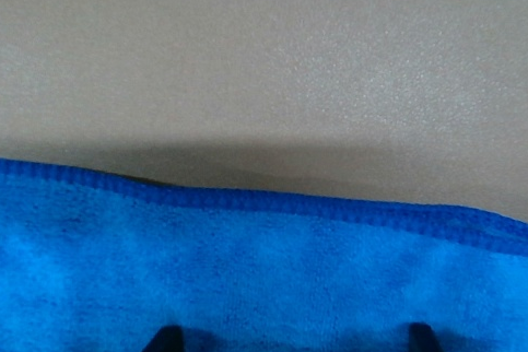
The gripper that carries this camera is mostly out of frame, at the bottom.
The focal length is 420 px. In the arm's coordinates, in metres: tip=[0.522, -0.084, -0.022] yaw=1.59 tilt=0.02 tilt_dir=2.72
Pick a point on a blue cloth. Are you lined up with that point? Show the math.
Blue cloth: at (301, 291)
Spot straight below the gripper: (296, 338)
Gap right in the image: about 0.004 m
Gap up in the image: about 0.027 m
Image right, in the arm's axes = (cos(yaw), sin(yaw)) = (cos(1.59), sin(1.59)) = (-0.019, 1.000)
Image up, in the arm's axes = (-sin(yaw), cos(yaw)) = (-1.000, -0.019)
Move = gap right * image right + gap up * image up = 0.004 * (-0.019, 1.000) + 0.027 * (-1.000, -0.019) = (-0.027, 0.003) m
Target = tip + move = (0.522, -0.084) + (-0.027, 0.003) = (0.495, -0.081) m
Distance to move = sqrt((-0.027)^2 + 0.003^2) = 0.027 m
Lined up (within 0.02 m)? 0.027 >= 0.02, so no
